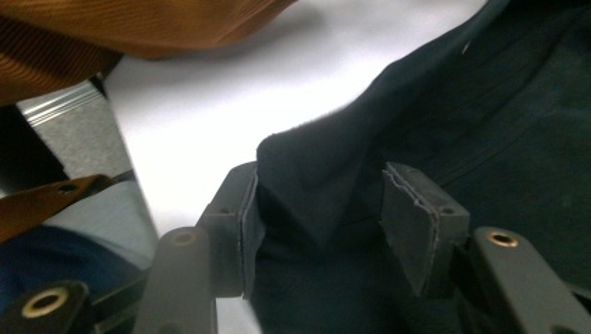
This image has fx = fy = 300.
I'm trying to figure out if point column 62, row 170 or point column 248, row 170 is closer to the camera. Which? point column 248, row 170
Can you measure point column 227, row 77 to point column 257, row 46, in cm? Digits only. 2.9
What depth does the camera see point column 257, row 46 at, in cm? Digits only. 18.7
